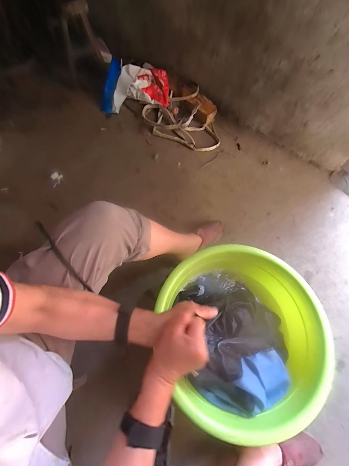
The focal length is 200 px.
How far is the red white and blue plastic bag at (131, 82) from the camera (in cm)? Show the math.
Endpoints: (104, 86), (169, 86)
Actual span ≈ 31.4 cm
Apparent span = 169 - 104 = 65 px
Distance from the camera = focal length × actual span / apparent span = 200 × 31.4 / 65 = 96.6 cm
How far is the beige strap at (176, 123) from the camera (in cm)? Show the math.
Endpoints: (141, 113), (216, 113)
Actual span ≈ 35.4 cm
Apparent span = 216 - 141 = 75 px
Distance from the camera = focal length × actual span / apparent span = 200 × 35.4 / 75 = 94.4 cm
